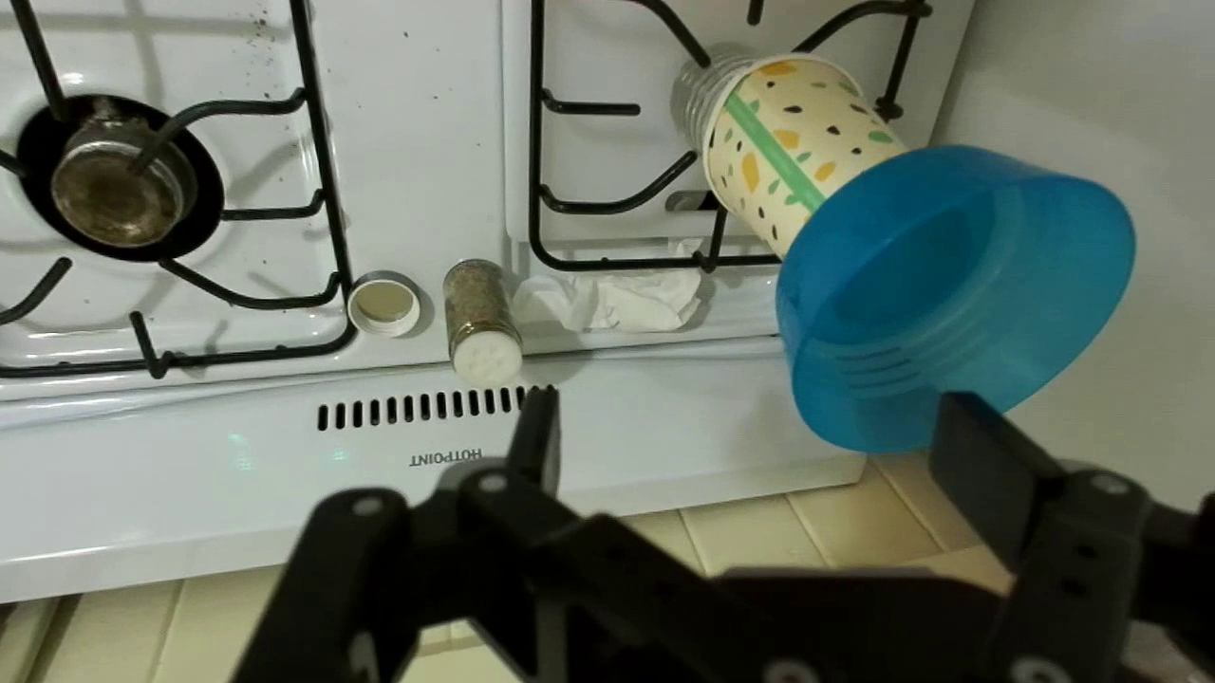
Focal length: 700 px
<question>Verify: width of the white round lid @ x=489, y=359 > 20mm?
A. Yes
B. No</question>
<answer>A. Yes</answer>
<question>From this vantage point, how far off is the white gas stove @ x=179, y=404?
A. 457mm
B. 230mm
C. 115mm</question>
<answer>A. 457mm</answer>
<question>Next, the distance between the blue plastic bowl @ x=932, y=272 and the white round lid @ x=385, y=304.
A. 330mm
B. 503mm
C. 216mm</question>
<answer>A. 330mm</answer>
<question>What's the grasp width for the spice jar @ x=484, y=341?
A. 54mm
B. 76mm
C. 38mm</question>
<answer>C. 38mm</answer>
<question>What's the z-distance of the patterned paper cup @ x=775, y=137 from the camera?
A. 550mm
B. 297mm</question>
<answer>B. 297mm</answer>
